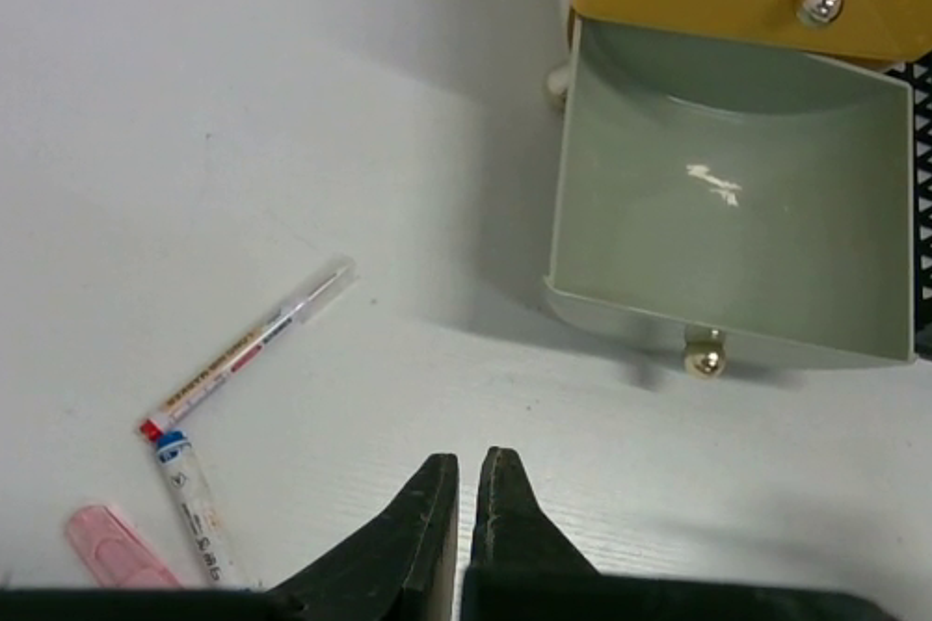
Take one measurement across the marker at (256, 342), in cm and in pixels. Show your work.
Actual size ~ 13.4 cm
Endpoints: (145, 435), (352, 263)
Size in the image = sqrt((352 - 145)**2 + (435 - 263)**2) = 269 px
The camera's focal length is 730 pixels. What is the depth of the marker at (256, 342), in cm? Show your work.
Depth = focal length * actual size / size in the image = 730 * 13.4 / 269 = 36.4 cm
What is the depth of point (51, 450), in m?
0.326
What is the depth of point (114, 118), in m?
0.371
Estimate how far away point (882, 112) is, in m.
0.423
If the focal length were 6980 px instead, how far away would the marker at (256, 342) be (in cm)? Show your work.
Depth = focal length * actual size / size in the image = 6980 * 13.4 / 269 = 347.7 cm
